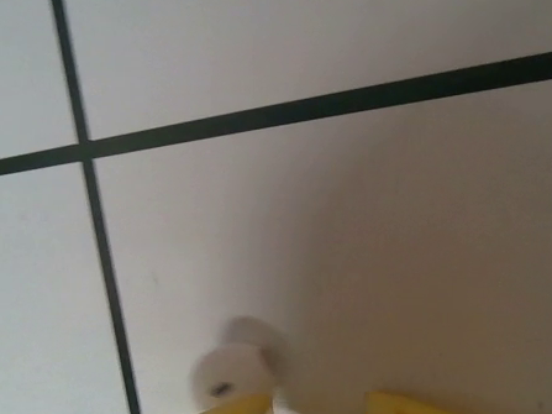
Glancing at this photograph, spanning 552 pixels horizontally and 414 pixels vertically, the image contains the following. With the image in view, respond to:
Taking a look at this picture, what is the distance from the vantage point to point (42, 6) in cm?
11.2

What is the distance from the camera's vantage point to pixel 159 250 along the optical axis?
0.351 feet

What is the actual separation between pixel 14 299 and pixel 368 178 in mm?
100

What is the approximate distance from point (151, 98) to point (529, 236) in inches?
3.00

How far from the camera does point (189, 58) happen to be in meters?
0.098

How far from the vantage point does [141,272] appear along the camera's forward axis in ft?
0.360

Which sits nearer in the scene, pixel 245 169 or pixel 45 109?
pixel 245 169

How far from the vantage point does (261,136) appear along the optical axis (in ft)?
0.306

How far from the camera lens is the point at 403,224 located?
8.4 centimetres

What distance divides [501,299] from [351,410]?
36mm

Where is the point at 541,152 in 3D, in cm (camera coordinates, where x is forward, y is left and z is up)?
(7.3, -4.1, 0.8)

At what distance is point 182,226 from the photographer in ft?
0.340

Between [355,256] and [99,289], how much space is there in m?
0.063

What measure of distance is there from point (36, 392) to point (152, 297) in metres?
0.051

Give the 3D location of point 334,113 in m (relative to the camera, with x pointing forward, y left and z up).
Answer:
(0.087, -0.010, 0.016)

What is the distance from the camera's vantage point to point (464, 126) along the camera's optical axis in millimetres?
77

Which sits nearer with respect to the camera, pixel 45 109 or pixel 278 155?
pixel 278 155

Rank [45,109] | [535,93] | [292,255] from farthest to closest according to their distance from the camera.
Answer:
[45,109]
[292,255]
[535,93]

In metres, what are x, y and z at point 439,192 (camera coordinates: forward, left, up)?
(0.080, -0.027, 0.002)

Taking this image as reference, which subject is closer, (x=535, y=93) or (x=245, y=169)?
(x=535, y=93)

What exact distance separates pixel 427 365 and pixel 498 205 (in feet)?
0.101

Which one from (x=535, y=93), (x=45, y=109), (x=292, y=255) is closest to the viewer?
(x=535, y=93)

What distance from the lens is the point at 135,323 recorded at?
11.3 cm
